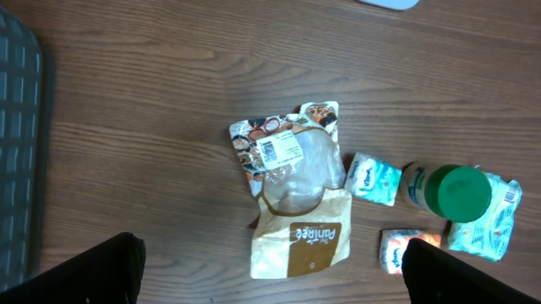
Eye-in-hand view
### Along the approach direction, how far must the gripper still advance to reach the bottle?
Approximately 18.9 cm

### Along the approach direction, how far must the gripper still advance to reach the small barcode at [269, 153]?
Approximately 22.1 cm

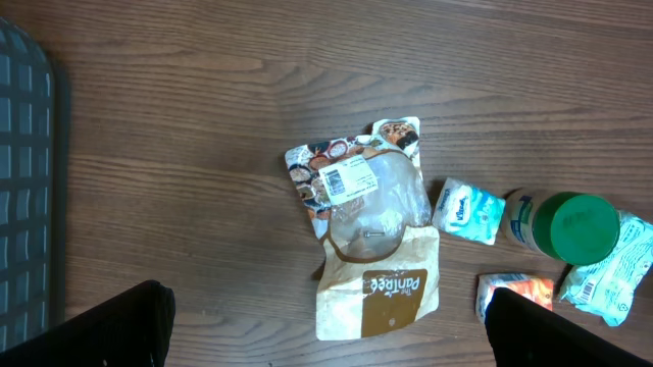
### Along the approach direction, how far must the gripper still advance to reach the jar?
Approximately 17.8 cm

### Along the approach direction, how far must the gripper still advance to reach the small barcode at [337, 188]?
Approximately 21.1 cm

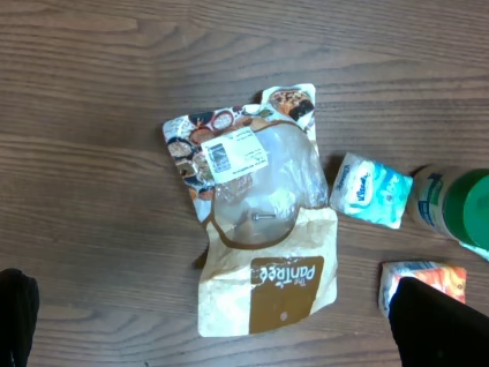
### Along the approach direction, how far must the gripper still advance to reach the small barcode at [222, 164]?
Approximately 21.1 cm

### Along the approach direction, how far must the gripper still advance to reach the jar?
Approximately 17.8 cm

